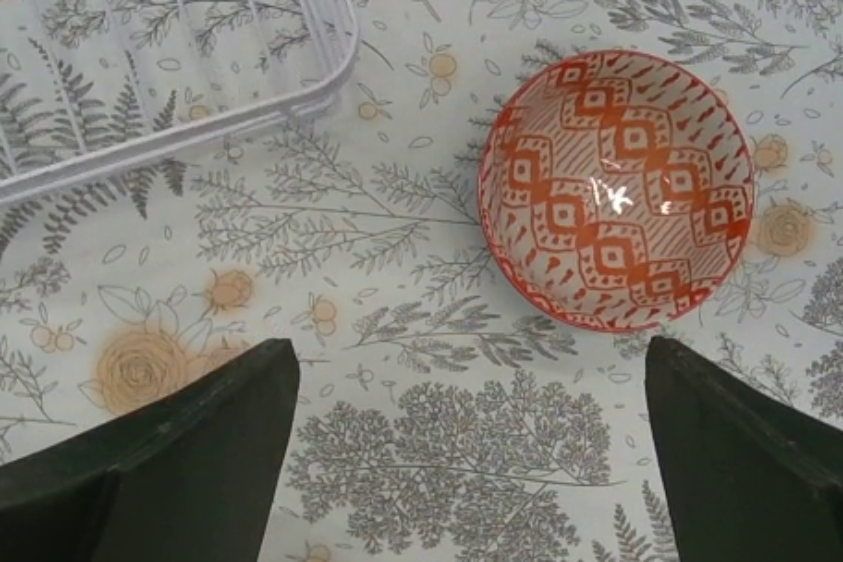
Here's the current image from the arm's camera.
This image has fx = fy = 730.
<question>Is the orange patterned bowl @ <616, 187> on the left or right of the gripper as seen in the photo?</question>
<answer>Right</answer>
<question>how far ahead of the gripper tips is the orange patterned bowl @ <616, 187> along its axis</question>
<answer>171 millimeters</answer>
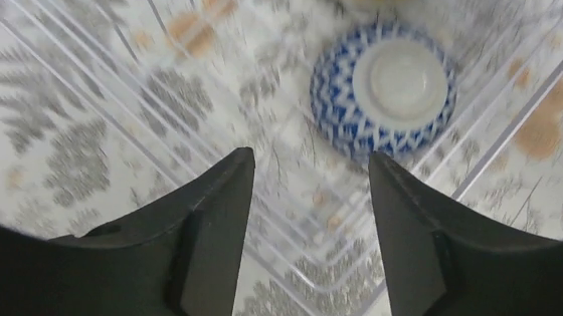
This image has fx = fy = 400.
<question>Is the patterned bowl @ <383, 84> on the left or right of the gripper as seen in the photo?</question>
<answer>Right</answer>
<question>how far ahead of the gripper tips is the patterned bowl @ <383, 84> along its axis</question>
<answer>103 millimeters</answer>
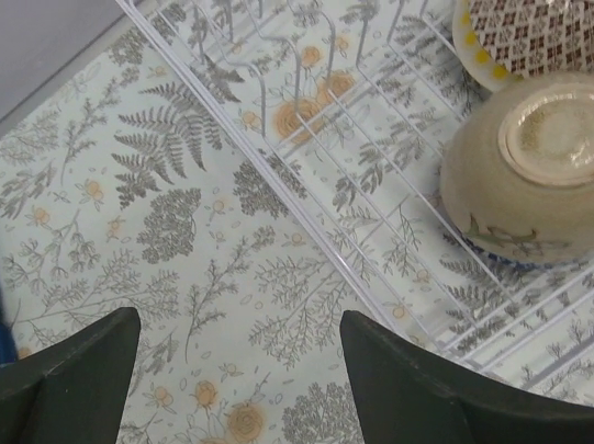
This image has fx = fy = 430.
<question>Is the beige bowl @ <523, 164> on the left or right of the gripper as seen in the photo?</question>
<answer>Right</answer>
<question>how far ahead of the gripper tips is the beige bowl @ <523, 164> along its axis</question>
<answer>109 millimeters</answer>
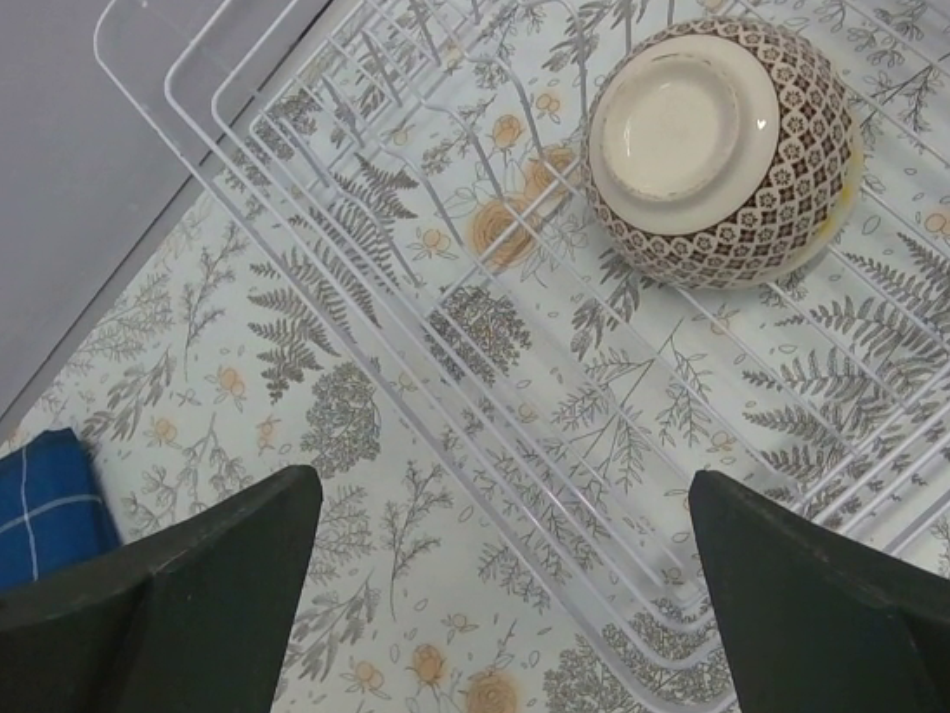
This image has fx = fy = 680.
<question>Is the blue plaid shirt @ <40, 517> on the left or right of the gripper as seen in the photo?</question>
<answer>Left</answer>
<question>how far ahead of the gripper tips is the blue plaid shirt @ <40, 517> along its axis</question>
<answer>127 millimeters</answer>
